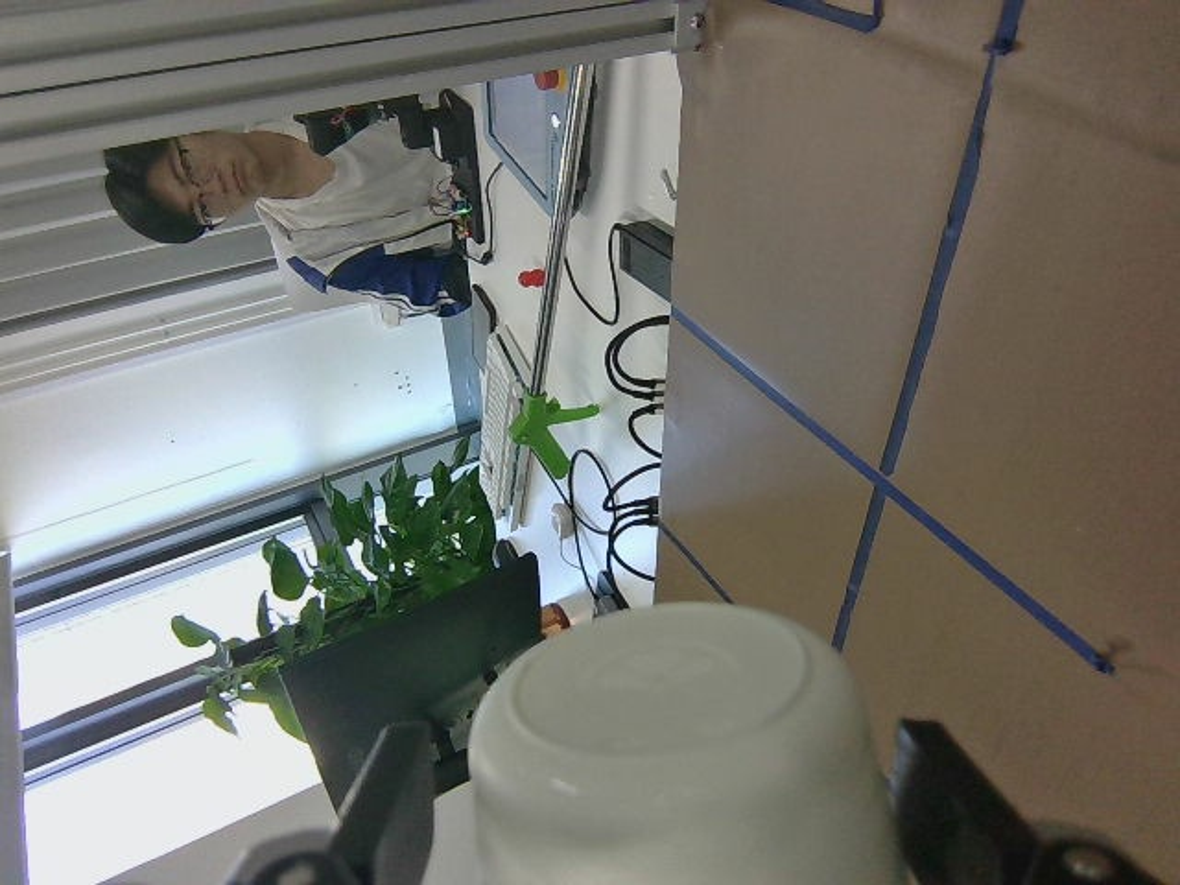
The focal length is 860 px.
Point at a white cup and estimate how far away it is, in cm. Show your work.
Location: (683, 742)
Edges: (471, 743), (871, 743)
Apparent size = 871 - 471 = 400 px
Physical size: about 6.4 cm
Depth = focal length * physical size / apparent size = 860 * 6.4 / 400 = 13.8 cm
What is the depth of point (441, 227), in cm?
158.1
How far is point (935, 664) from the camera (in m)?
0.542
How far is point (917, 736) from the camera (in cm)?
13.9
